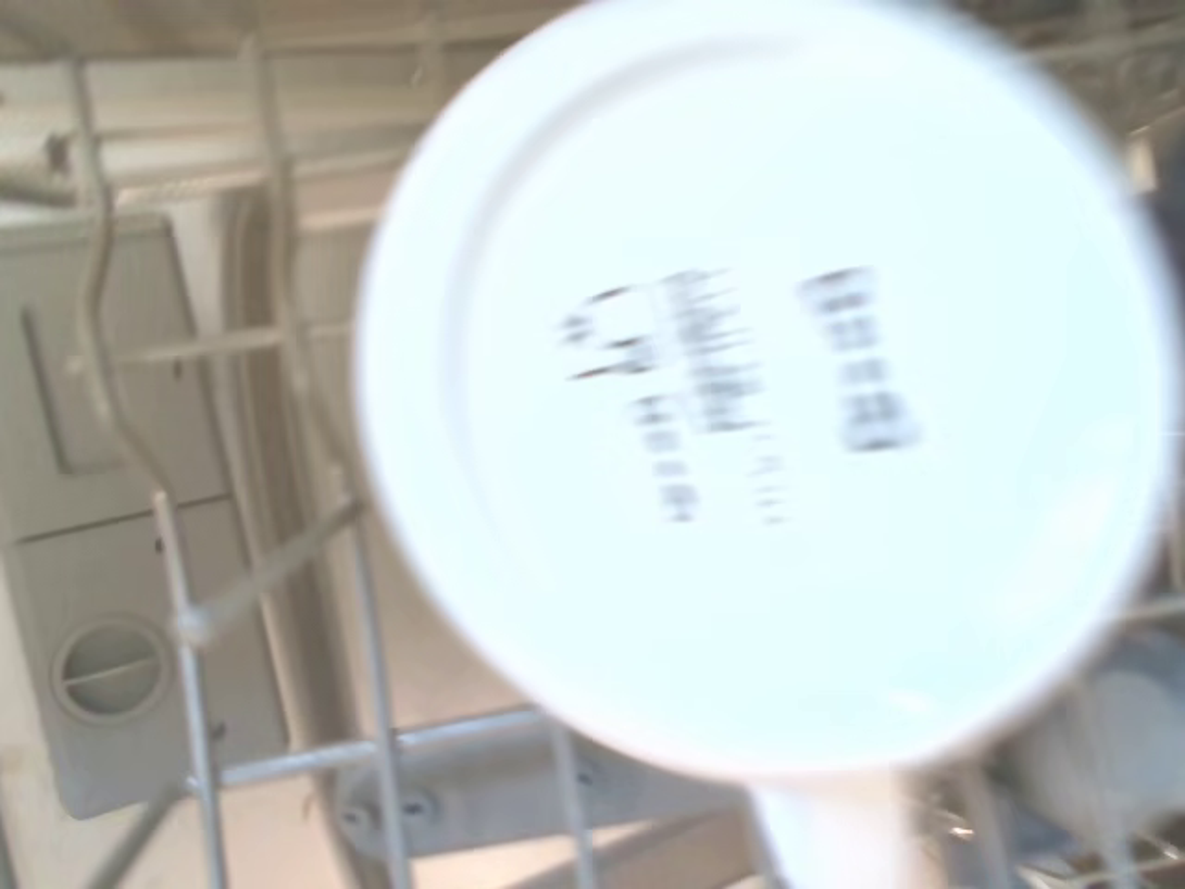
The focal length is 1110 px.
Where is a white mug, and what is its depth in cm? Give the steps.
Position in the image: (767, 319)
Edge pixels: (432, 130), (1110, 619)
Size in pixels = √((1110 − 432)² + (619 − 130)²) = 836 px
Physical size ≈ 8.7 cm
Distance = focal length × physical size / size in pixels = 1110 × 8.7 / 836 = 11.6 cm
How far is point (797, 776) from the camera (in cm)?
11.8
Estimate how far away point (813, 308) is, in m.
0.117
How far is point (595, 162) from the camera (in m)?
0.115
